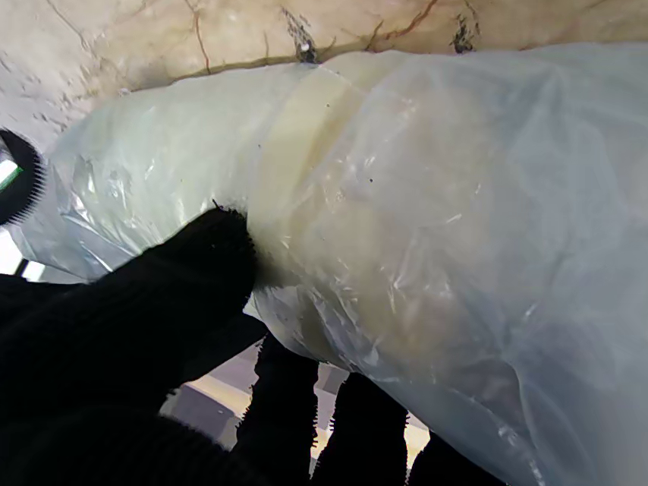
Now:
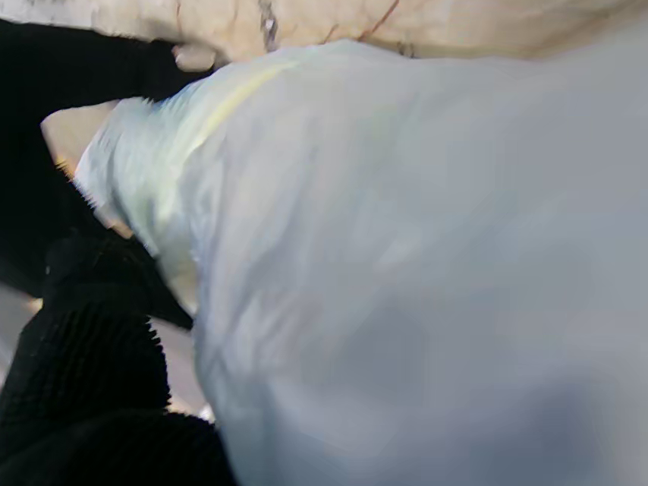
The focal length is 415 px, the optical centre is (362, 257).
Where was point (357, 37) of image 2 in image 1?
[407, 29]
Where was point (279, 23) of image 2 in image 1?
[316, 42]
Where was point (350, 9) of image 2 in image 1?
[393, 0]
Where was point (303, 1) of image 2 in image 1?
[337, 10]
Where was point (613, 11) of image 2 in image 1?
out of view
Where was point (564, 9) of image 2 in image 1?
out of view
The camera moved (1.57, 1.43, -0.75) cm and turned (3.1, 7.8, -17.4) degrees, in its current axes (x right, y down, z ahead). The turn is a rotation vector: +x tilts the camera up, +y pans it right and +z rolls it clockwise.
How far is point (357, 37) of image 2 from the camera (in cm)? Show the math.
In image 1: (407, 29)
Lens distortion: small
Without the rotation = (407, 29) rotated by (-3.1, -7.8, 17.4) degrees = (411, 75)
Parallax in x = 411 - 357 = 54 px
Pixels from centre = 411 - 362 = 49 px
Depth = (focal length × move right - pixels from centre × move ahead) / parallax = (415 × 1.57 - 49 × (-0.75)) / 54 = (651.55 - (-36.75)) / 54 = 688.3 / 54 = 12.7 cm
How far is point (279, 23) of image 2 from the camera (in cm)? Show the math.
In image 1: (316, 42)
Lens distortion: small
Without the rotation = (316, 42) rotated by (-3.1, -7.8, 17.4) degrees = (324, 55)
Parallax in x = 324 - 279 = 45 px
Pixels from centre = 324 - 362 = -38 px
Depth = (focal length × move right - pixels from centre × move ahead) / parallax = (415 × 1.57 - (-38) × (-0.75)) / 45 = (651.55 - 28.5) / 45 = 623.05 / 45 = 13.8 cm
